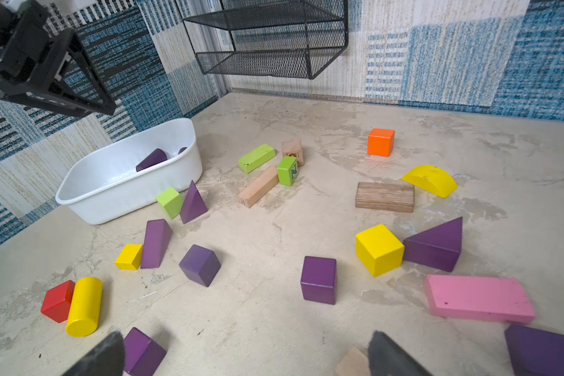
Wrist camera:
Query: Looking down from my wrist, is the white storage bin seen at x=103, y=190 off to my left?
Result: yep
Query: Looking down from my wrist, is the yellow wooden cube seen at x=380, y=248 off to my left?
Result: nope
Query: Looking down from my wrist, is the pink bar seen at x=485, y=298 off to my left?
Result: nope
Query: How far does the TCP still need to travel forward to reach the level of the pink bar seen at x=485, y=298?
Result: 8.2cm
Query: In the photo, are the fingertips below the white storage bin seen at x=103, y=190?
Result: yep
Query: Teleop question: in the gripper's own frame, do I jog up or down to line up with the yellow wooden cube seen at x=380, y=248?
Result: down
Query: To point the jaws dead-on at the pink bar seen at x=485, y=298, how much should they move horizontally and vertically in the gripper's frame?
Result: right: 18.4cm; down: 5.6cm
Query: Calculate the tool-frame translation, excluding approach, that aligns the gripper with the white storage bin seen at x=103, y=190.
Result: left: 22.3cm; down: 5.6cm
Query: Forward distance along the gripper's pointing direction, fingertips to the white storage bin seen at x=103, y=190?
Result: 28.5cm
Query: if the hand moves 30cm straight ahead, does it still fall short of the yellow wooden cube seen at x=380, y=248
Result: nope
